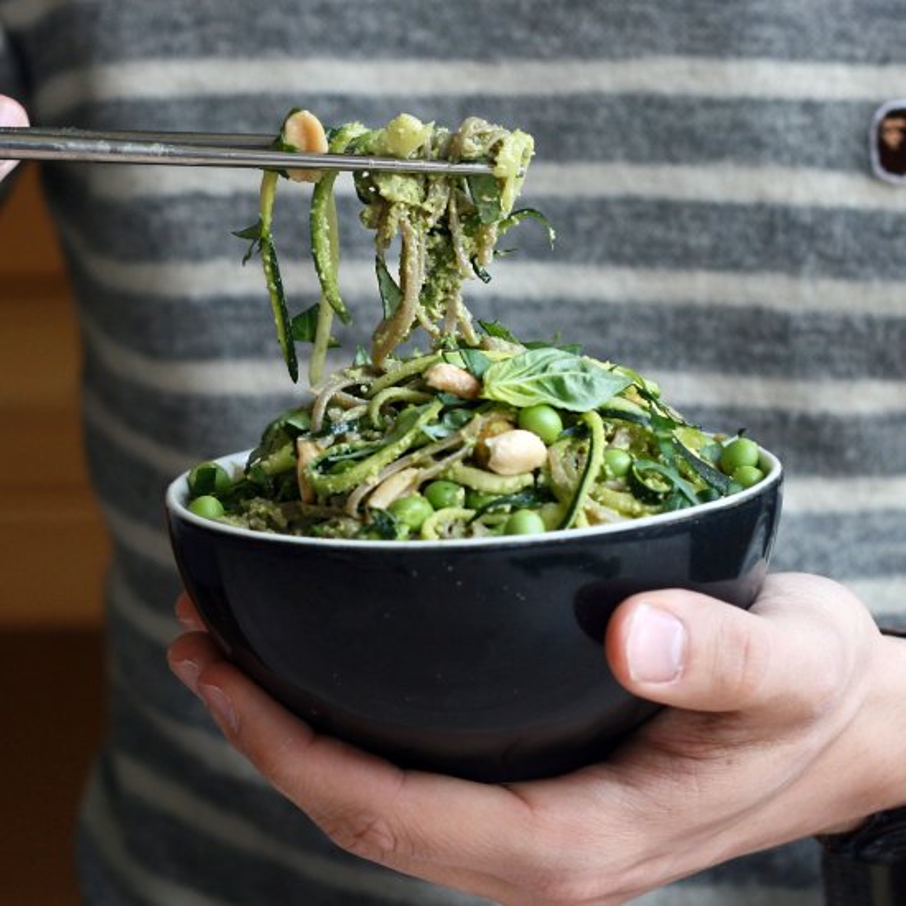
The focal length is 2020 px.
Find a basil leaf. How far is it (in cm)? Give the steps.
Location: (552, 381)
Opposite edges: (485, 378), (628, 384)
Size in the image = sqrt((628 - 485)^2 + (384 - 378)^2) = 143 px
Actual size: about 3.7 cm
Distance = focal length * actual size / size in the image = 2020 * 3.7 / 143 = 52.3 cm
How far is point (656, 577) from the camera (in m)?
0.487
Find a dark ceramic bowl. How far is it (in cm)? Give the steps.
Location: (463, 626)
Opposite edges: (221, 641), (750, 602)
Size in the image = sqrt((750 - 221)^2 + (641 - 602)^2) = 530 px
Actual size: about 12.9 cm
Distance = focal length * actual size / size in the image = 2020 * 12.9 / 530 = 49.2 cm
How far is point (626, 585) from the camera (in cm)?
48.5
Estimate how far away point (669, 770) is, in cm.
53.9
